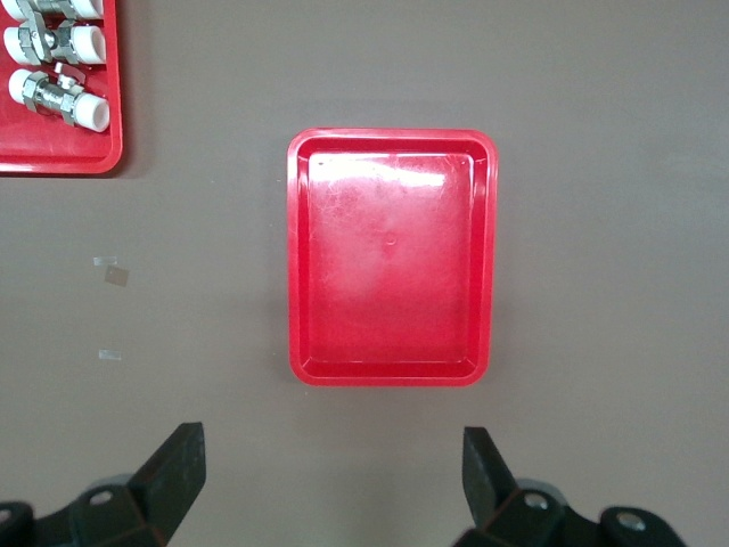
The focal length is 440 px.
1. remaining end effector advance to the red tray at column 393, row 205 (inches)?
17.1 inches.
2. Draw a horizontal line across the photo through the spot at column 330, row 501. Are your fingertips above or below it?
Above.
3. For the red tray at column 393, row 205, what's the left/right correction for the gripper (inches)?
Right: 1.9 inches.
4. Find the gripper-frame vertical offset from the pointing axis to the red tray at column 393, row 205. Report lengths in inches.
Up: 4.0 inches.
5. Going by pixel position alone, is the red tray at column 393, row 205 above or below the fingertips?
Above.
